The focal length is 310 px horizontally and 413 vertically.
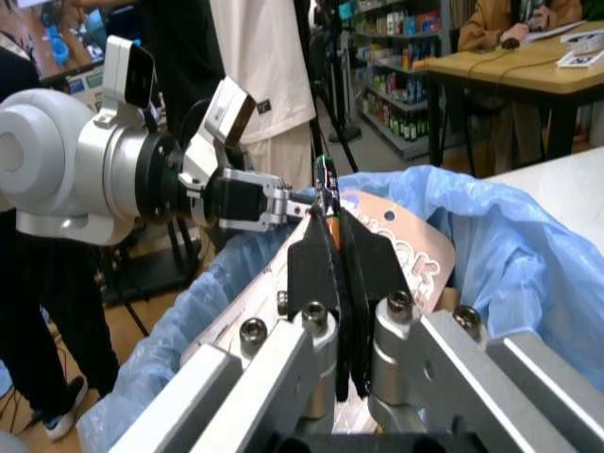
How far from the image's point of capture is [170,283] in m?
2.05

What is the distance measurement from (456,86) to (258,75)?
1139mm

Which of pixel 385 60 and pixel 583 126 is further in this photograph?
pixel 385 60

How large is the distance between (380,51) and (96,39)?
2920mm

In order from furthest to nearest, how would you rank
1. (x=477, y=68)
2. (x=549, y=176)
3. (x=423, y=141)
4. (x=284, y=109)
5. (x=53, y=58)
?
(x=423, y=141)
(x=53, y=58)
(x=477, y=68)
(x=284, y=109)
(x=549, y=176)

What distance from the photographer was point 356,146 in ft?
11.51

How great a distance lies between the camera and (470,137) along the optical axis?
6.883 ft

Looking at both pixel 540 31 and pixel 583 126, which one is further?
pixel 583 126

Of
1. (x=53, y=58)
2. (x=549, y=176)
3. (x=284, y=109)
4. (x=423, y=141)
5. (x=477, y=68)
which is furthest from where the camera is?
(x=423, y=141)

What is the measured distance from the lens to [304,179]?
111.4 centimetres

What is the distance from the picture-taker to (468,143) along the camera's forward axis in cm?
210.2

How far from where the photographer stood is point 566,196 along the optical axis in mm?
501

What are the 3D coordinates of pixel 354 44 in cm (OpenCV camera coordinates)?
(83.1, -203.8, 457.4)

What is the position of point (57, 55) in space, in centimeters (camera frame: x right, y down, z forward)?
(-136.9, -72.5, 171.7)

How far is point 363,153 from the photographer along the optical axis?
326.3cm

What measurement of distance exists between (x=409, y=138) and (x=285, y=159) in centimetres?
219.9

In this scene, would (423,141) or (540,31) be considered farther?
(423,141)

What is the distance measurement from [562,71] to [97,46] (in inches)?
86.78

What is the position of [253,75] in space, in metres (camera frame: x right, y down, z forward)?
(-0.147, -0.368, 0.991)

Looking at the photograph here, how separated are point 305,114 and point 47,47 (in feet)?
5.41

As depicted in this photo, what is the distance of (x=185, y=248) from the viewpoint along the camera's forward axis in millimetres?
2275

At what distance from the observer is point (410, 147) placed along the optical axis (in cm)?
285.5

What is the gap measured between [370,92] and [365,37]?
0.62 meters
